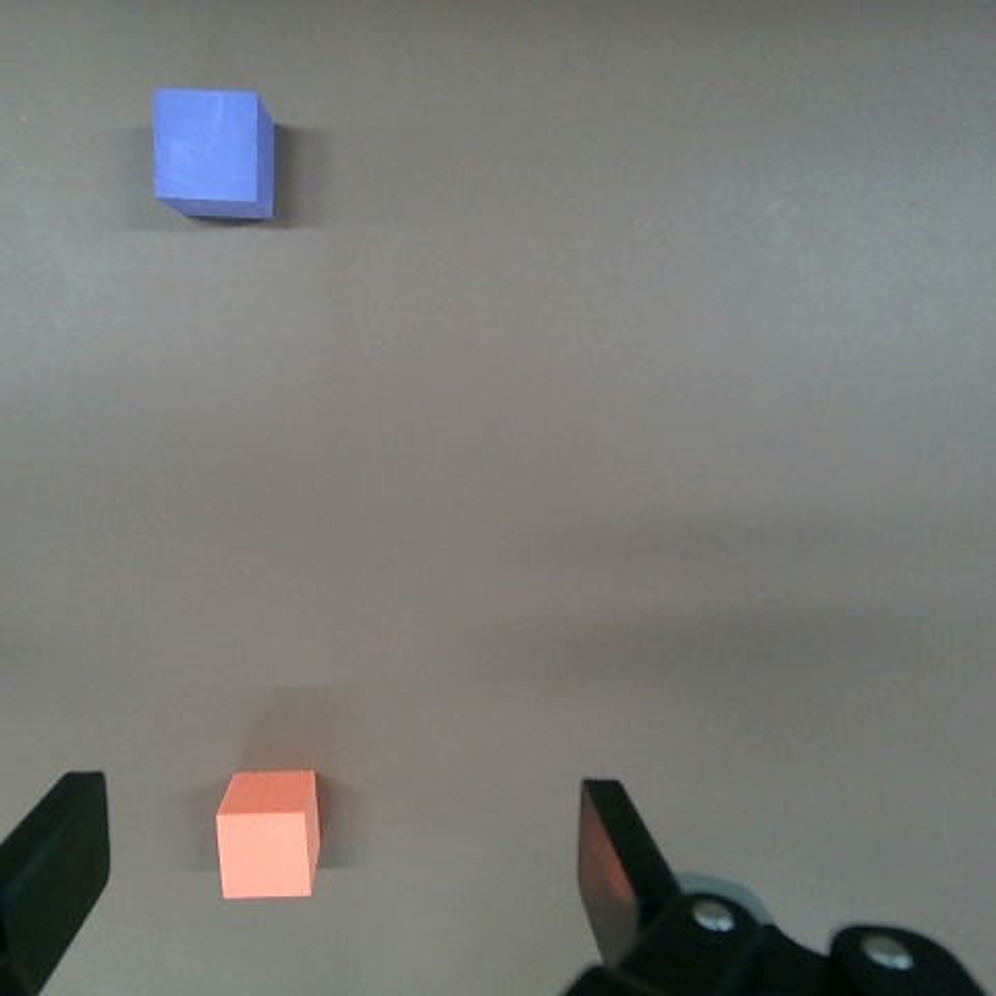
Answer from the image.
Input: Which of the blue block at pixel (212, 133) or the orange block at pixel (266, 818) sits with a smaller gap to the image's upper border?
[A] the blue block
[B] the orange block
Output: [A]
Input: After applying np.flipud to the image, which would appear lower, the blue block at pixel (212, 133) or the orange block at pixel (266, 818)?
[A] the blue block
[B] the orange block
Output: [A]
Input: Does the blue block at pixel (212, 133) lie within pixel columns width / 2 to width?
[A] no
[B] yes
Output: [A]
